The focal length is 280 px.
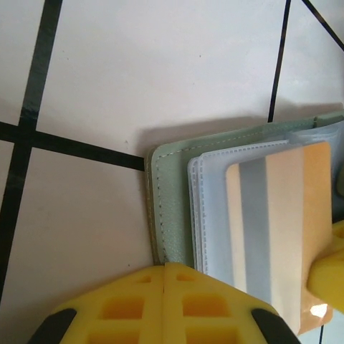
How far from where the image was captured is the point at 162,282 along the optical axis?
7.6 centimetres

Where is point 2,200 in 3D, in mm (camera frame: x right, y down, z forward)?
(-38, 7, 62)

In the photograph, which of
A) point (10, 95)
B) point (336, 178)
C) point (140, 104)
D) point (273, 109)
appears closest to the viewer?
point (10, 95)

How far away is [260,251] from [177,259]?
0.112 feet

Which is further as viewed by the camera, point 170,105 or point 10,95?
point 170,105

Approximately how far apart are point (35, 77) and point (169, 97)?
0.041 m

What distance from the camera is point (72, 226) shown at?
0.073 meters

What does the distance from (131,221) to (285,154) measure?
0.063 m

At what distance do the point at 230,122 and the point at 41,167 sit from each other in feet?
0.241

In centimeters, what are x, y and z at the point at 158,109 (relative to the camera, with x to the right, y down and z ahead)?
(-0.4, -1.9, 8.9)

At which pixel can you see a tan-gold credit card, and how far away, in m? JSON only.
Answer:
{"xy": [289, 215], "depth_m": 0.114}

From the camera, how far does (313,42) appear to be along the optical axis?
15.3 centimetres

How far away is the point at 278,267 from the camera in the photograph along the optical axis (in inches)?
4.51

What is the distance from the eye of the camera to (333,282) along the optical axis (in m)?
0.120

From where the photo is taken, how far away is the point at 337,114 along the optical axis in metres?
0.171

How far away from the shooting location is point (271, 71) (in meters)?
0.129

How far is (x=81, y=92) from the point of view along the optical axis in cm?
7.2

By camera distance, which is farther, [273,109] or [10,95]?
[273,109]
